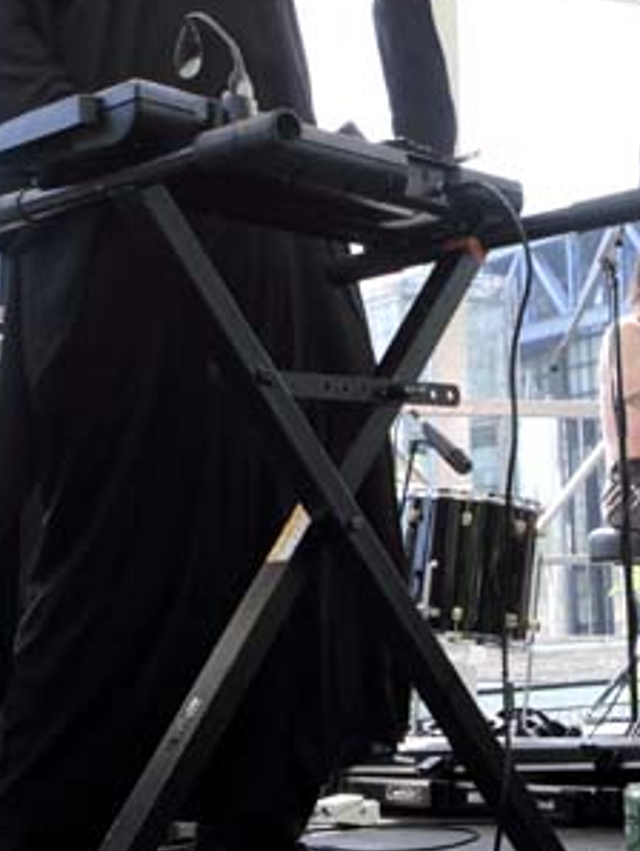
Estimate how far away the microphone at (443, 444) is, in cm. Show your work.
Edge pixels: (411, 434), (472, 466)
Real span across the line of sight ≈ 16.4 cm
Apparent span = √((472 - 411)² + (466 - 434)²) = 69 px
Focal length ≈ 1760 px
Depth = focal length · real span / apparent span = 1760 · 16.4 / 69 = 418.3 cm
